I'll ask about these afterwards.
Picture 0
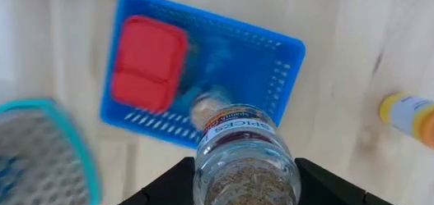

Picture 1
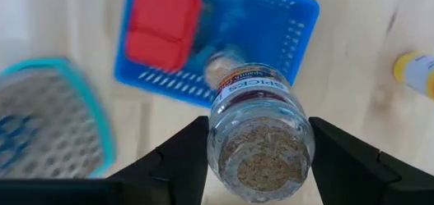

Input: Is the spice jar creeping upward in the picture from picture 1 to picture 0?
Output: No.
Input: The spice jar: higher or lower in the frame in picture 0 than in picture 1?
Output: Lower.
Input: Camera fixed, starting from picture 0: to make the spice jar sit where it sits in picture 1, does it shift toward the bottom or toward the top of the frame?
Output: Toward the top.
